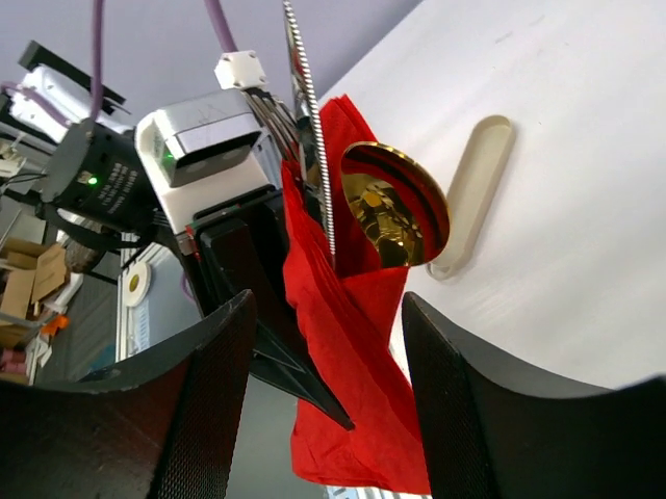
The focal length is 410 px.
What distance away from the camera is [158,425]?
2.61 inches

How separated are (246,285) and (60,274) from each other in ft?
12.71

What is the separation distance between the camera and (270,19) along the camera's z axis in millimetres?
660

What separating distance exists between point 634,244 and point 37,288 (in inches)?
167.68

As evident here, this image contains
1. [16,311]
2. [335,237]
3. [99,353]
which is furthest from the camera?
[16,311]

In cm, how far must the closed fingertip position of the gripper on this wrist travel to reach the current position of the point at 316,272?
1.6

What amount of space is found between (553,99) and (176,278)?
2.381ft

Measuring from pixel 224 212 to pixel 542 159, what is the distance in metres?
0.38

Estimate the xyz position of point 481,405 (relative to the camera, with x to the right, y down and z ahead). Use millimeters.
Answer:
(25, 26, 68)

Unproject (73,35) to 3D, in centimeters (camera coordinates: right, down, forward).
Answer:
(-39.3, -32.1, 60.7)

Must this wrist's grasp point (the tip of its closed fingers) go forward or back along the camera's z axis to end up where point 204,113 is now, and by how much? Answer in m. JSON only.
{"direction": "forward", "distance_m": 0.021}

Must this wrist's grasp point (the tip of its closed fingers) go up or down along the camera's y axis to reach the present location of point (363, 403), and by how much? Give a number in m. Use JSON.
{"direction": "down", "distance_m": 0.053}

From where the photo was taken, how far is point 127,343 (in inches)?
33.84

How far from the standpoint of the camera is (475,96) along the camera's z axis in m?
0.53

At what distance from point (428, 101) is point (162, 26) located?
421 millimetres

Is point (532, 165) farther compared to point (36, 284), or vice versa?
point (36, 284)

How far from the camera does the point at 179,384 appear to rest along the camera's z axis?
75mm

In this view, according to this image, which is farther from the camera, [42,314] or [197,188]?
[42,314]

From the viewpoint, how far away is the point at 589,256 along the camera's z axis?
1.248ft

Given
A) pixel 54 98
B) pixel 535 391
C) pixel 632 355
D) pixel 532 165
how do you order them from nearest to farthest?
pixel 535 391, pixel 632 355, pixel 54 98, pixel 532 165

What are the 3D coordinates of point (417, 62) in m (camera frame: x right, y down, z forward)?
(0.128, -0.286, 0.623)

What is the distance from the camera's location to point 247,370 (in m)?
0.13

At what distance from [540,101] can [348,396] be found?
0.43 meters

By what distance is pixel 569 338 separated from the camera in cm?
36.8

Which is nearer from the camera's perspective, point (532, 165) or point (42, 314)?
point (532, 165)

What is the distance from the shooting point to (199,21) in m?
0.63

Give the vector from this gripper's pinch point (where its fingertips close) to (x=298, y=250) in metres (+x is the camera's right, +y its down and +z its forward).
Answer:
(-0.012, -0.018, 0.020)
